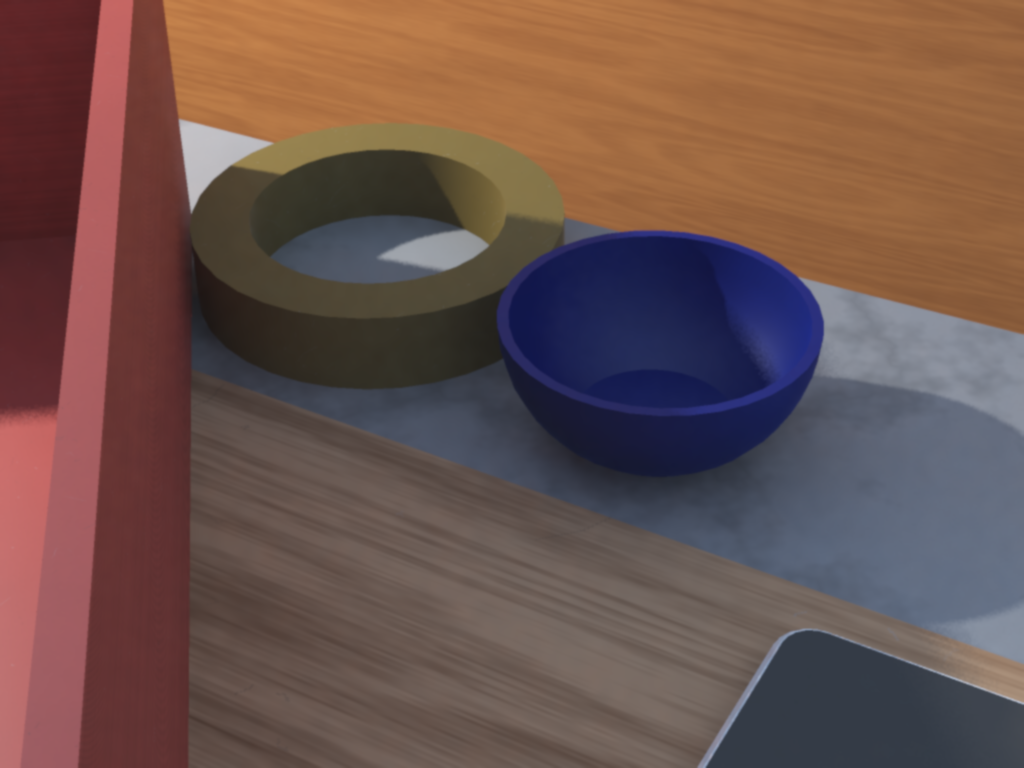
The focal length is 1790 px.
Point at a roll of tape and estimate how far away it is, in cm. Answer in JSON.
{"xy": [369, 317], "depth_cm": 48.5}
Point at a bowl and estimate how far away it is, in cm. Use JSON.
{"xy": [659, 348], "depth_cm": 50.0}
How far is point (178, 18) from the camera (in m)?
0.877
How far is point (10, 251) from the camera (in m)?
0.551
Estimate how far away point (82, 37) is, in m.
0.520
